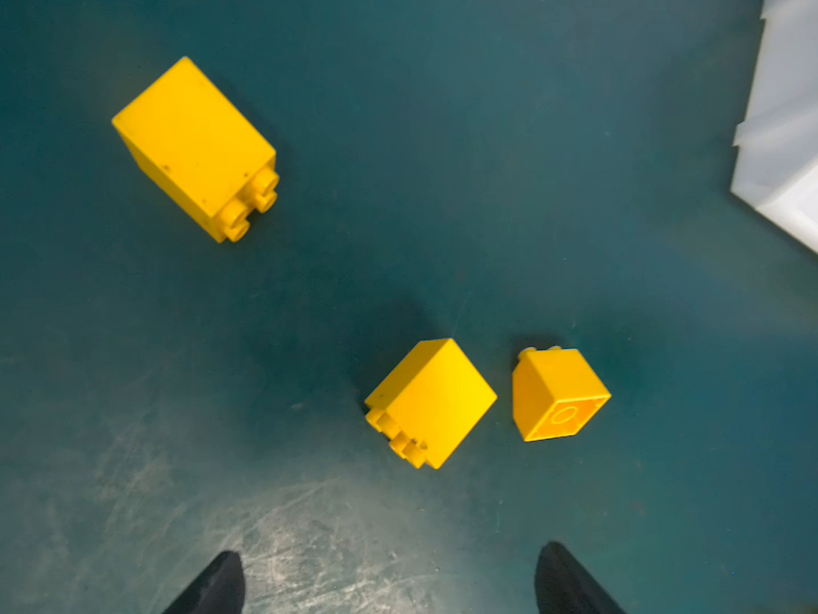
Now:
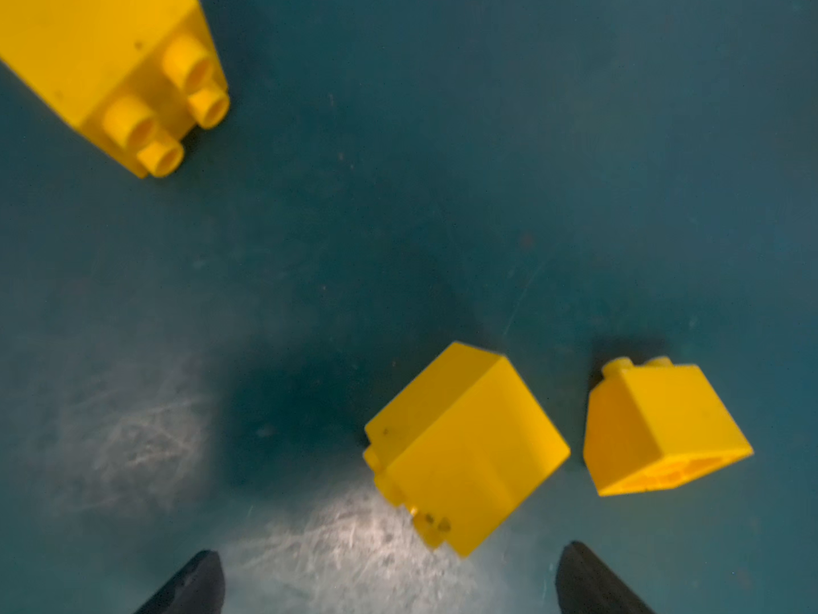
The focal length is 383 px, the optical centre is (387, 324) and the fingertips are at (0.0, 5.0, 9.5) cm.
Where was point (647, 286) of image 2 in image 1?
[542, 300]
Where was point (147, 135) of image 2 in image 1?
[240, 219]
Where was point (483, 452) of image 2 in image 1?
[443, 397]
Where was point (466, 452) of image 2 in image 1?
[433, 400]
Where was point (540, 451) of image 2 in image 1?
[479, 396]
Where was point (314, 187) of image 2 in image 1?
[325, 246]
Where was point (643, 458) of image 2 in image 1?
[545, 405]
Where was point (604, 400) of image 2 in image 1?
[520, 374]
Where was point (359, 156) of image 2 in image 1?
[353, 225]
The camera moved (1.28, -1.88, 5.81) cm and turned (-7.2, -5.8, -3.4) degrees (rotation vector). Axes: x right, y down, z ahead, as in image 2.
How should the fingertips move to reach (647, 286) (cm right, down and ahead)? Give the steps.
Match in image 1: (542, 300)
Lens distortion: small
Corrected for the turn = (542, 300) rotated by (7.2, 5.8, 3.4) degrees = (595, 260)
Shift in x = 595 - 647 = -52 px
Pixels from centre = 595 - 387 = 208 px
Depth = (focal length × move right - pixels from centre × move ahead) / shift = (383 × 1.28 - 208 × 5.81) / (-52) = (490.24 - 1208.48) / (-52) = -718.24 / (-52) = 13.8 cm
Right of the camera = (x - centre x) × depth / focal length = (647 - 387) × 13.8 / 383 = 9.4 cm
Down from the camera = (y - centre y) × depth / focal length = (286 - 324) × 13.8 / 383 = -1.4 cm
From the fingertips = (right, down, depth) - fingertips = (9.4, -1.4, 13.8) - (0.0, 5.0, 9.5) = (9.4, -6.4, 4.3) cm
Between the fingers? no
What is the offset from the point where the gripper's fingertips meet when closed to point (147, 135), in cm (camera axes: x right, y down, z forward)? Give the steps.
Match in image 1: (240, 219)
Lens distortion: small
Corrected for the turn = (240, 219) rotated by (7.2, 5.8, 3.4) degrees = (285, 162)
Shift in x = 285 - 147 = 138 px
Pixels from centre = 285 - 387 = -102 px
Depth = (focal length × move right - pixels from centre × move ahead) / shift = (383 × 1.28 - (-102) × 5.81) / 138 = (490.24 - (-592.62)) / 138 = 1082.86 / 138 = 7.8 cm
Right of the camera ≈ -4.9 cm
Down from the camera ≈ -3.6 cm
From the fingertips = (right, down, depth) - fingertips = (-4.9, -3.6, 7.8) - (0.0, 5.0, 9.5) = (-4.9, -8.6, -1.7) cm
Between the fingers? no
